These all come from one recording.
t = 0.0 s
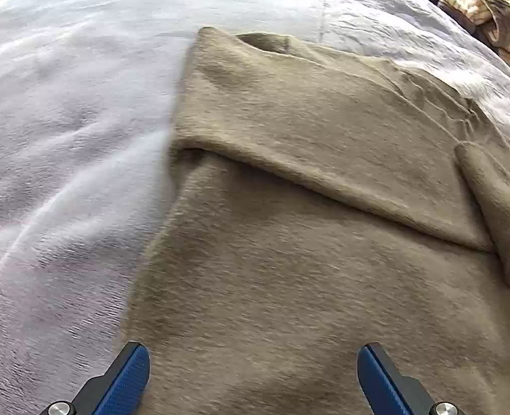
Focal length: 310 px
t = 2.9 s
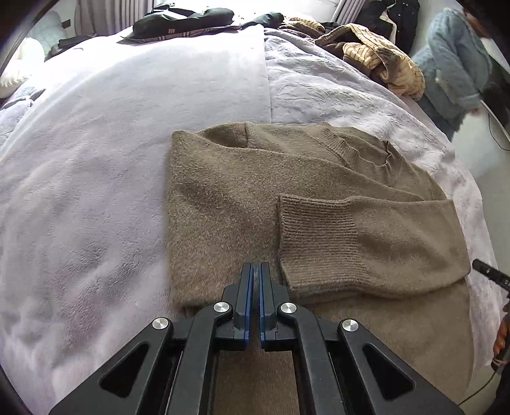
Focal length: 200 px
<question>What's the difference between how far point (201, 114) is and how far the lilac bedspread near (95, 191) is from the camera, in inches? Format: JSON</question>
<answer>{"answer_in": 2.9}</answer>
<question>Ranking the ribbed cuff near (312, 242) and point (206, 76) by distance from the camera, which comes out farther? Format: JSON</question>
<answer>{"answer": "point (206, 76)"}</answer>
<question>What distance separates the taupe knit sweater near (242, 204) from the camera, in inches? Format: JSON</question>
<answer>{"answer_in": 5.9}</answer>
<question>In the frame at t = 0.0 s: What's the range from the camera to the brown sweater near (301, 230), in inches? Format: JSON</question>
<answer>{"answer_in": 6.3}</answer>
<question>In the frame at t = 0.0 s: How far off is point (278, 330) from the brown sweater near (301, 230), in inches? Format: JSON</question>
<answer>{"answer_in": 2.1}</answer>
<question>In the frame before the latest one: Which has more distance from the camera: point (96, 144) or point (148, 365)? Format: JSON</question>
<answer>{"answer": "point (96, 144)"}</answer>
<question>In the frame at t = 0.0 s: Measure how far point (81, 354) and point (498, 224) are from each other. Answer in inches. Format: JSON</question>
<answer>{"answer_in": 11.0}</answer>
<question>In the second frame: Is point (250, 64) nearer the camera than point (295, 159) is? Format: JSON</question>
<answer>{"answer": false}</answer>
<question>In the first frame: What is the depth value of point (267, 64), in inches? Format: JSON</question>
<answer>{"answer_in": 9.0}</answer>
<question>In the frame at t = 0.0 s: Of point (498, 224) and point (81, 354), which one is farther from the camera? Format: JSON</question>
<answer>{"answer": "point (498, 224)"}</answer>
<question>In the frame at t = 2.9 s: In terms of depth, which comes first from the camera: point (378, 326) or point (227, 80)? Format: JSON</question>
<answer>{"answer": "point (378, 326)"}</answer>
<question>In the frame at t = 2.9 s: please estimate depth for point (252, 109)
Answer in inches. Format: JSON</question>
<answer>{"answer_in": 9.0}</answer>
